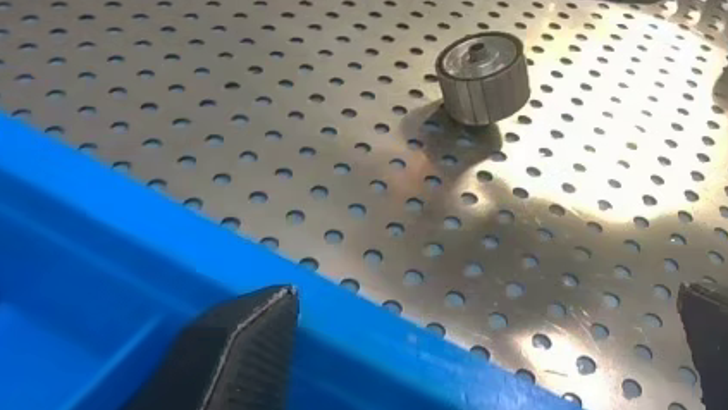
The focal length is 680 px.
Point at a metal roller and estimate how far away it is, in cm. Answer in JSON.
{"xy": [482, 68], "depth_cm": 26.9}
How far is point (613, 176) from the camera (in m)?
0.28
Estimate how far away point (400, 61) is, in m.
0.30
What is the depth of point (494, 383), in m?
0.13
